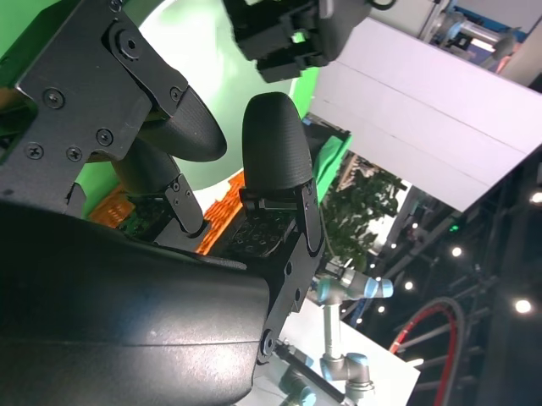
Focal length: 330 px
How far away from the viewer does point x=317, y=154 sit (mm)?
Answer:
1247mm.
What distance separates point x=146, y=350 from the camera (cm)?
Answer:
5.3cm.
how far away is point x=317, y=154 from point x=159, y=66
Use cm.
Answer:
119.3cm.
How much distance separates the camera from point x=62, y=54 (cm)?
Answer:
6.0cm.
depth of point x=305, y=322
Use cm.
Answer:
207.1cm.
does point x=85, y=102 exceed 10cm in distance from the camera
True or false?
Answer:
False.
